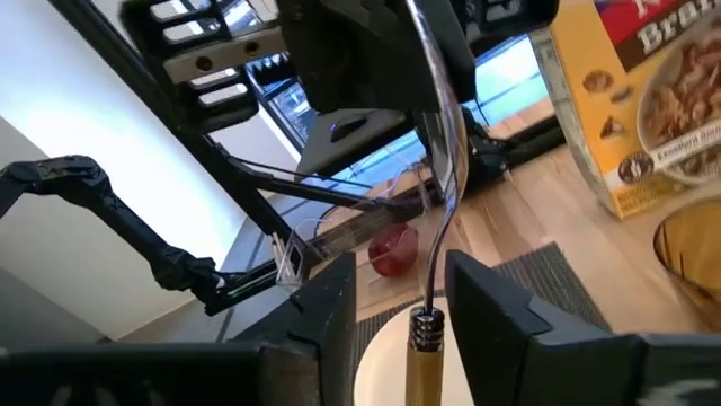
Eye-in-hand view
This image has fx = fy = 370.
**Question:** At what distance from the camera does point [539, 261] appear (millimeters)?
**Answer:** 456 mm

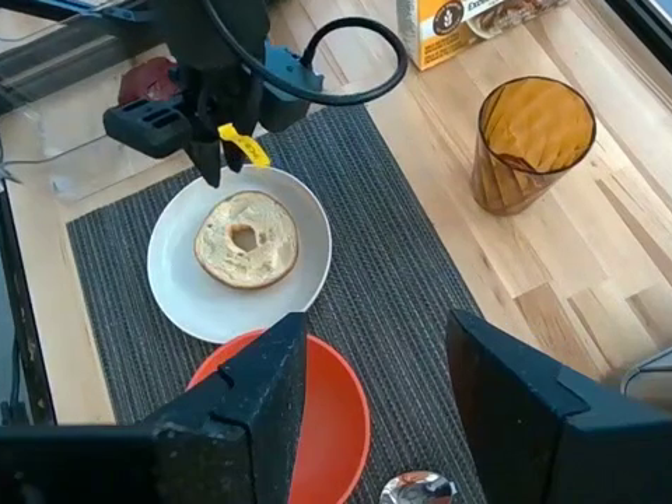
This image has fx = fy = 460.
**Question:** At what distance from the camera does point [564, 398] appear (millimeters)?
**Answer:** 64 mm

